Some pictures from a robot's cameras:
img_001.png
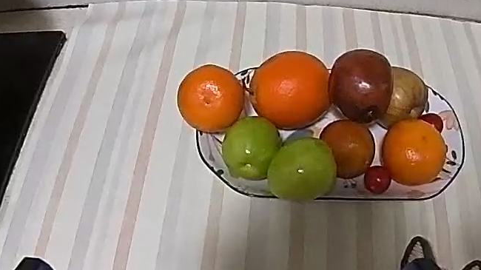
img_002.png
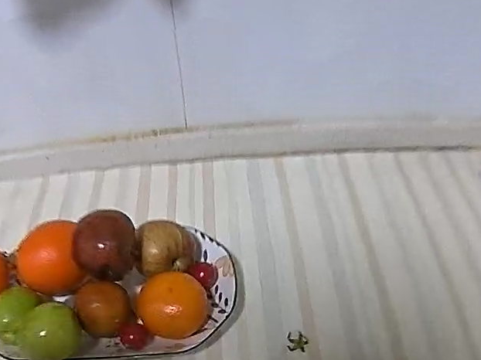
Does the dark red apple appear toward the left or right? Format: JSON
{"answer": "left"}
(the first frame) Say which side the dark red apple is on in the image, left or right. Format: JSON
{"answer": "right"}
